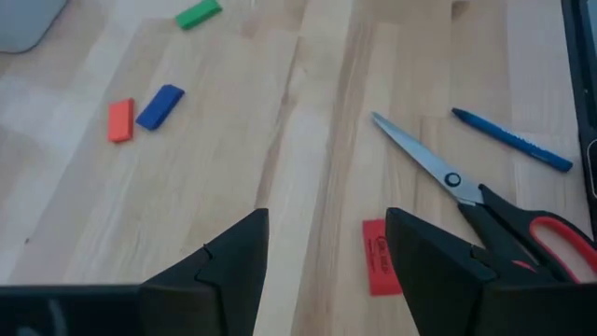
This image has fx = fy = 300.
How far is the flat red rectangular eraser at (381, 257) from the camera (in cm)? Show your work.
Physical span ≈ 5.0 cm
Endpoints: (377, 219), (385, 295)
Apparent span = √((385 − 377)² + (295 − 219)²) = 76 px
Depth = focal length × physical span ÷ apparent span = 300 × 5.0 ÷ 76 = 19.7 cm
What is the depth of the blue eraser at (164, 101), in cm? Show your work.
Physical span ≈ 4.9 cm
Endpoints: (143, 127), (176, 87)
Apparent span = √((176 − 143)² + (127 − 87)²) = 52 px
Depth = focal length × physical span ÷ apparent span = 300 × 4.9 ÷ 52 = 28.3 cm
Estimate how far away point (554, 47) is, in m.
0.26
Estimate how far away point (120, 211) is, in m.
0.25
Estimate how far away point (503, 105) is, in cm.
24.2
